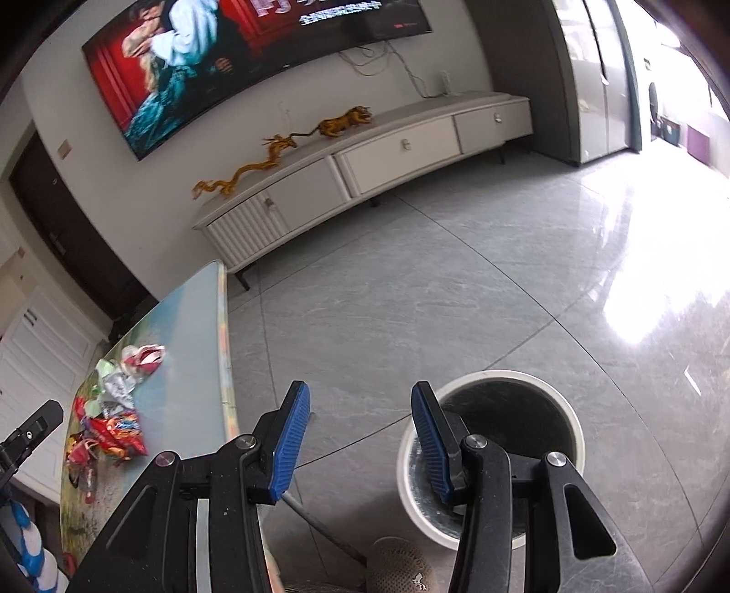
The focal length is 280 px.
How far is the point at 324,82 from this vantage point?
970 millimetres

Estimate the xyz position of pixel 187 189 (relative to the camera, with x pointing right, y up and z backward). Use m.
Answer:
(-0.833, 0.618, -1.062)

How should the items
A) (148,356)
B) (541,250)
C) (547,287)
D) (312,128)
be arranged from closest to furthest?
1. (148,356)
2. (547,287)
3. (541,250)
4. (312,128)

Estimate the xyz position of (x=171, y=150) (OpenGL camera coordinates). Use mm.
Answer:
(-871, 771, -903)

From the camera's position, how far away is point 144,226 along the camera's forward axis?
1078mm

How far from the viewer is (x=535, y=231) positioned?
864mm

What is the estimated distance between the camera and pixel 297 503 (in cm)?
38.0

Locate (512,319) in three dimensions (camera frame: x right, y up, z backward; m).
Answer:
(0.414, -0.006, -0.689)

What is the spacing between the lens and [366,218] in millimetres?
1267

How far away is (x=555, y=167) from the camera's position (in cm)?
108.9

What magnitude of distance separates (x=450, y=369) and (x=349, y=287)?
47.8 centimetres

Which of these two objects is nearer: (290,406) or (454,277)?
(290,406)

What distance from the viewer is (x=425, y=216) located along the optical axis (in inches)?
44.29

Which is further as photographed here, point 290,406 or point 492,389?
point 492,389

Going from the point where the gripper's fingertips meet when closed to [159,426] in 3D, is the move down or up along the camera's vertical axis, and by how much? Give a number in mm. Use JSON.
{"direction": "down", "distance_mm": 86}

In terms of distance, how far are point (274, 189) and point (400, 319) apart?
2.325 ft

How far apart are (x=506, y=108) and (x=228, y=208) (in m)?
1.435

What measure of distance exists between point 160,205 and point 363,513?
4.929 ft

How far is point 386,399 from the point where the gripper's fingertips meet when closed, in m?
0.574

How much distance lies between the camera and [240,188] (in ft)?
3.338

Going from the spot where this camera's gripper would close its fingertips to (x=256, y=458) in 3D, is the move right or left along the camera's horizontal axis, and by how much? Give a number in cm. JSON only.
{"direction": "left", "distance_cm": 3.3}

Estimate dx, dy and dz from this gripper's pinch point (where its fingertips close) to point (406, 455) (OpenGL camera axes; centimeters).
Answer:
(5.8, -14.2, -20.2)

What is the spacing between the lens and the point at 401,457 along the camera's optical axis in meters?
0.330

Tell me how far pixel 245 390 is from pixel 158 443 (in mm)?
653

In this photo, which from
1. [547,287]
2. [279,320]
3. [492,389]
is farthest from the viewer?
[279,320]

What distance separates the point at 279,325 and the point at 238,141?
0.877 m

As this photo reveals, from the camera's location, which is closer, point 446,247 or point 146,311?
point 446,247
